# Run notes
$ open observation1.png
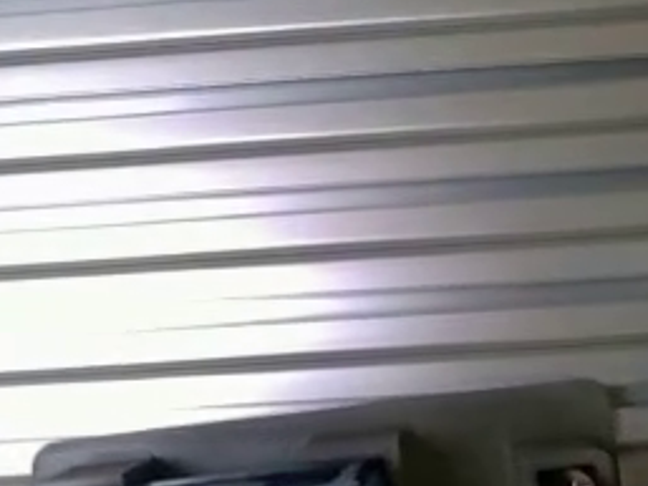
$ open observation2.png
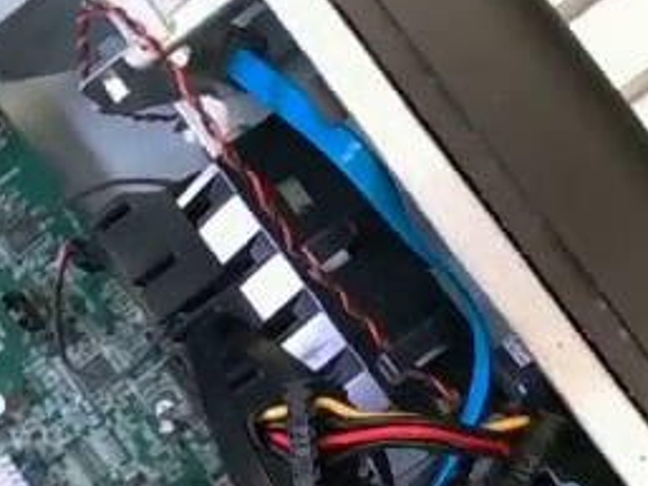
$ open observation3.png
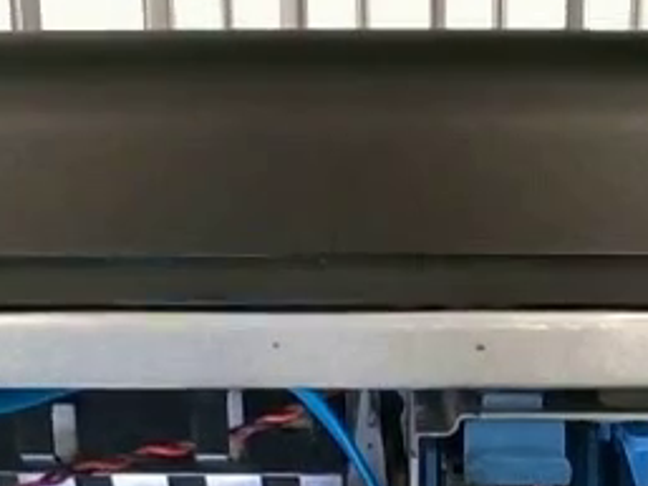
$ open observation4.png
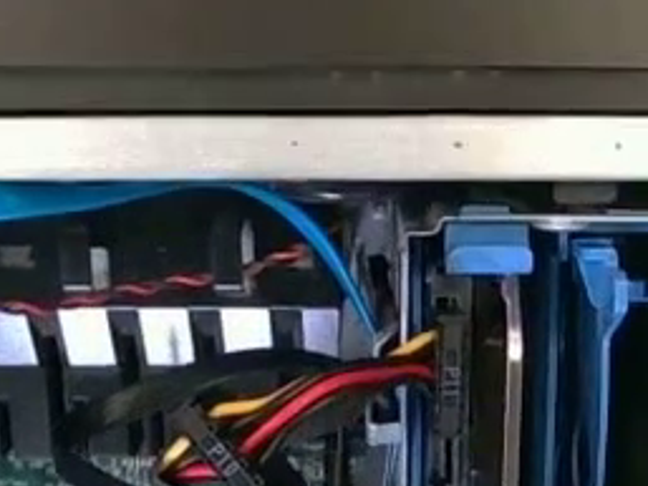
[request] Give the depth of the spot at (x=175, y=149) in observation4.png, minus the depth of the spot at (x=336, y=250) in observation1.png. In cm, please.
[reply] -19.5
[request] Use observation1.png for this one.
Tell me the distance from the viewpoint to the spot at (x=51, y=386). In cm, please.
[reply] 38.1
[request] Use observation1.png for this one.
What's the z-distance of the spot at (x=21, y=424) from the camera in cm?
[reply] 38.1
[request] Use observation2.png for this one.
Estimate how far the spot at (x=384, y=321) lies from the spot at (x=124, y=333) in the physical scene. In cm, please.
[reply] 13.8
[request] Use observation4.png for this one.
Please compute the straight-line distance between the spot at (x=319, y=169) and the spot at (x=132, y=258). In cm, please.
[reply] 8.8
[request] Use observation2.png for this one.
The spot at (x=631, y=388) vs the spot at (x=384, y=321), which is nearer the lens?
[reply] spot at (x=631, y=388)
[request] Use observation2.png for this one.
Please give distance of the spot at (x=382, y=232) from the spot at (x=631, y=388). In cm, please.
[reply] 9.8
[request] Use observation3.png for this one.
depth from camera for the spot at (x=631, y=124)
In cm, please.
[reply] 13.3
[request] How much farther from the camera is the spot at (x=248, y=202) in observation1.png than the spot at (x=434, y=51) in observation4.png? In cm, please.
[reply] 20.5
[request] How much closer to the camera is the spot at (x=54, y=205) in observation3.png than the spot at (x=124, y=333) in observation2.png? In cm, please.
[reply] 23.7
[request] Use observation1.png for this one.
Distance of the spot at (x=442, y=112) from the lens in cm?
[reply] 37.4
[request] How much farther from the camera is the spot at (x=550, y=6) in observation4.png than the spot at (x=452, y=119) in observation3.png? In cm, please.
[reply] 3.8
